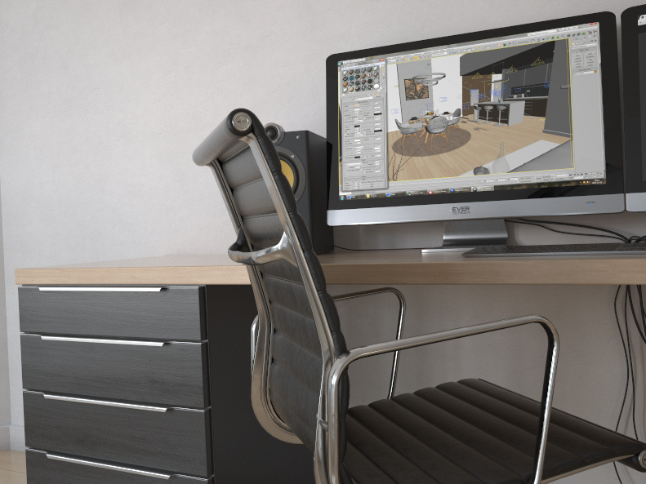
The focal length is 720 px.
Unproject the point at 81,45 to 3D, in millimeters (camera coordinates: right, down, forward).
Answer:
(-880, -716, 2593)

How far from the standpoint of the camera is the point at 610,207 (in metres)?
1.63

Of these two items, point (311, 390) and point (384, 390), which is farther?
point (384, 390)

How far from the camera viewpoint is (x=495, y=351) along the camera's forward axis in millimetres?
1914

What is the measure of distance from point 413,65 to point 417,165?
26 centimetres

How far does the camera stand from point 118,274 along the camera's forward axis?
1.74m

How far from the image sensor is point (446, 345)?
198cm

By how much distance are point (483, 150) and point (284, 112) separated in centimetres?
69

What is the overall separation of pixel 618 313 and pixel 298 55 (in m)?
1.14

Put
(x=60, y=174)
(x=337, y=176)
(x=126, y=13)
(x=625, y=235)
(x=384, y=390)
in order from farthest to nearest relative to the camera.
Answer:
(x=60, y=174)
(x=126, y=13)
(x=384, y=390)
(x=337, y=176)
(x=625, y=235)

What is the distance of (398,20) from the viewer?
2.00m

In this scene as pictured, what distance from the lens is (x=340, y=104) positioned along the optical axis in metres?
1.91

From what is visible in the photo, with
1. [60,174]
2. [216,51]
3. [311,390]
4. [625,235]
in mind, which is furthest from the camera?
[60,174]

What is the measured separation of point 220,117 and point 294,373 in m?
1.26

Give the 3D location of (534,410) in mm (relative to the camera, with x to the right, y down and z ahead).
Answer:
(380, 302, 1323)

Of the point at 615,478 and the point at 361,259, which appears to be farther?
the point at 615,478

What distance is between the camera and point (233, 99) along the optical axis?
2280mm

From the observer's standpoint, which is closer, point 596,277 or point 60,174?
point 596,277

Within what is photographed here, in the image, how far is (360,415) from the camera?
1466mm

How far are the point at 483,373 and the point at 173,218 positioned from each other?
113cm

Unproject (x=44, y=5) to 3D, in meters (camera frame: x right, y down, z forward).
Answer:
(-1.05, -0.89, 2.68)

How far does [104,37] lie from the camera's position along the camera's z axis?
2536mm

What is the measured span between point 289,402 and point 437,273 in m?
0.36
